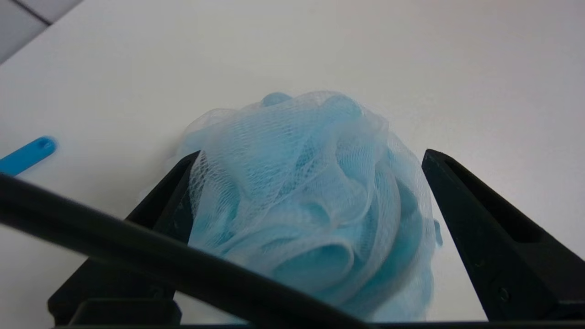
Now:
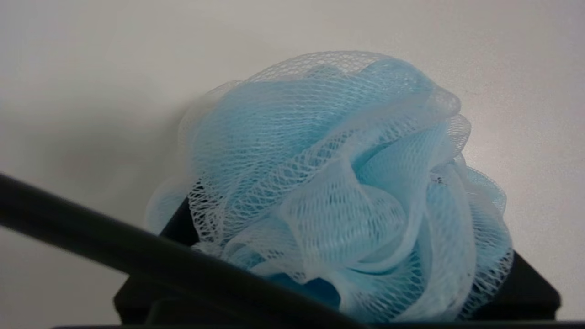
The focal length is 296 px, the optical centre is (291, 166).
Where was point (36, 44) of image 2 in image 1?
[127, 82]
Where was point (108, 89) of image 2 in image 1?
[171, 112]
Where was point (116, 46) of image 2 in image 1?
[179, 84]
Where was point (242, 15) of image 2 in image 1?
[265, 64]
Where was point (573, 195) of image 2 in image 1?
[506, 193]
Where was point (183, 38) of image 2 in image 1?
[223, 79]
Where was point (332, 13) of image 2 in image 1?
[325, 63]
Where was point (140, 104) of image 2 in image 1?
[192, 122]
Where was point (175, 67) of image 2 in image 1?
[217, 98]
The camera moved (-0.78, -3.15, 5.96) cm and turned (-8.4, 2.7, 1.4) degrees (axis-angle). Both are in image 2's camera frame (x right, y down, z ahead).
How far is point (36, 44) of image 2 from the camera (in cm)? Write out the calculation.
Same point in image 1: (127, 82)
Lens distortion: small
Without the rotation = (127, 82) rotated by (8.4, -2.7, -1.4) degrees = (96, 34)
Disparity in x = 96 - 36 = 60 px
Pixels from centre = 96 - 291 = -195 px
Depth = (focal length * move right - pixels from centre * move ahead) / disparity = (296 * (-0.78) - (-195) * 5.96) / 60 = (-230.88 - (-1162.2)) / 60 = 931.32 / 60 = 15.5 cm
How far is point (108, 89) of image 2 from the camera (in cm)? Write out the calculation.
Same point in image 1: (171, 112)
Lens distortion: small
Without the rotation = (171, 112) rotated by (8.4, -2.7, -1.4) degrees = (147, 67)
Disparity in x = 147 - 108 = 39 px
Pixels from centre = 147 - 291 = -144 px
Depth = (focal length * move right - pixels from centre * move ahead) / disparity = (296 * (-0.78) - (-144) * 5.96) / 39 = (-230.88 - (-858.24)) / 39 = 627.36 / 39 = 16.1 cm
